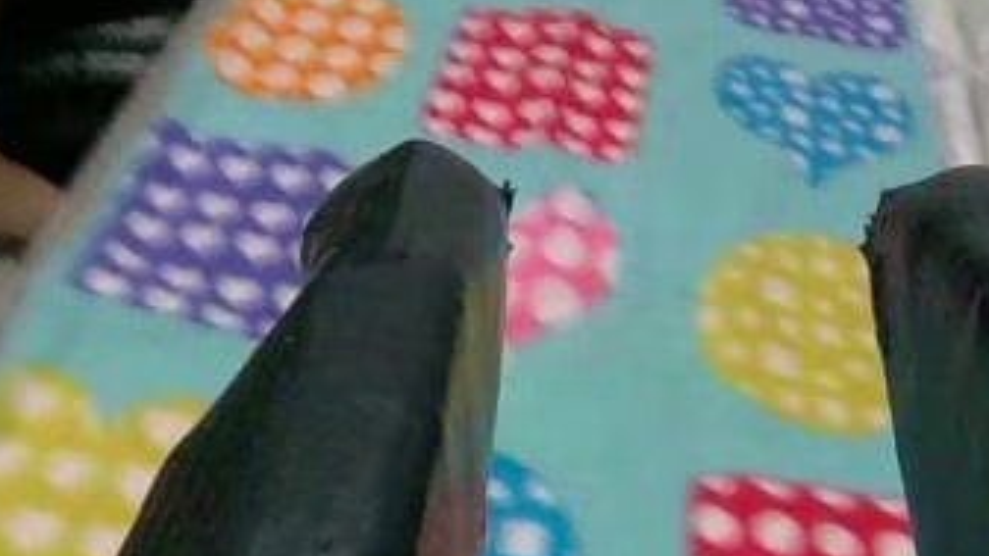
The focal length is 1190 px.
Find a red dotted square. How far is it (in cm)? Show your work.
Position in the image: (537, 77)
Edge pixels: (444, 68), (645, 93)
Span in the image = sqrt((645 - 444)**2 + (93 - 68)**2) = 203 px
True span ~ 12.7 cm
Distance from the camera = focal length * true span / span in the image = 1190 * 12.7 / 203 = 74.4 cm
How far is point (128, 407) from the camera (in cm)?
52.5
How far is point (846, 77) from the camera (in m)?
0.793
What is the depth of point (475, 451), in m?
0.079
